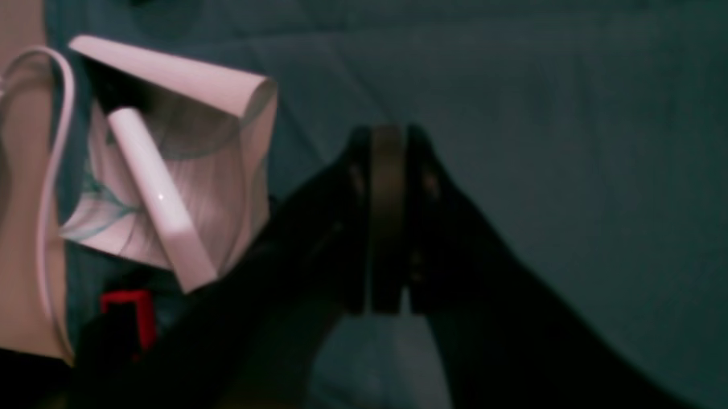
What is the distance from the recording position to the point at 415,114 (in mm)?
182

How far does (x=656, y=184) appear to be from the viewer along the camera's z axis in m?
0.151

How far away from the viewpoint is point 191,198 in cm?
22.6

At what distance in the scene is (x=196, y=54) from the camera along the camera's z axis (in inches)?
8.64

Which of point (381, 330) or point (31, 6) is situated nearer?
point (381, 330)

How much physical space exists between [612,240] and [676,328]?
0.124 ft

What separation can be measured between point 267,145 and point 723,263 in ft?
0.597

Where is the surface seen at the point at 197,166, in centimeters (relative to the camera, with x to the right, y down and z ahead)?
(-8.2, -1.9, 22.2)

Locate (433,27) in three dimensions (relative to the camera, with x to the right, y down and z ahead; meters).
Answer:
(0.029, -0.072, 0.175)

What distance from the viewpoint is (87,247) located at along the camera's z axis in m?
0.260

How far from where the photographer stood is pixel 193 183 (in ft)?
0.736

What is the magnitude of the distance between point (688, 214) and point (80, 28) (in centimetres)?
30.4

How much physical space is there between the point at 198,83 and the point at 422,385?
16.5cm

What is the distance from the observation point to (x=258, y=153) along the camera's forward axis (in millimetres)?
200

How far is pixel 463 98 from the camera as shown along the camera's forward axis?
0.174 metres

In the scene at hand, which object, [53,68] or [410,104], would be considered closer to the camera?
[410,104]

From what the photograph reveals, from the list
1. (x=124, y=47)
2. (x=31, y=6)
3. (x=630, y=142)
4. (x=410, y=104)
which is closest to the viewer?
(x=630, y=142)

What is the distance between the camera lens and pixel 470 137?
17.4 cm

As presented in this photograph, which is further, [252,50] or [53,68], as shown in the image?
[53,68]

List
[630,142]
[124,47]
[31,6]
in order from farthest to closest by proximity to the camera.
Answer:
1. [31,6]
2. [124,47]
3. [630,142]

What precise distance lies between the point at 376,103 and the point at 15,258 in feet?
0.848

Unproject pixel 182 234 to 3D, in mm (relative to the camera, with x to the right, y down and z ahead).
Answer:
(-87, 14, 215)

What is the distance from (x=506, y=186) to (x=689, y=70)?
7.4 centimetres
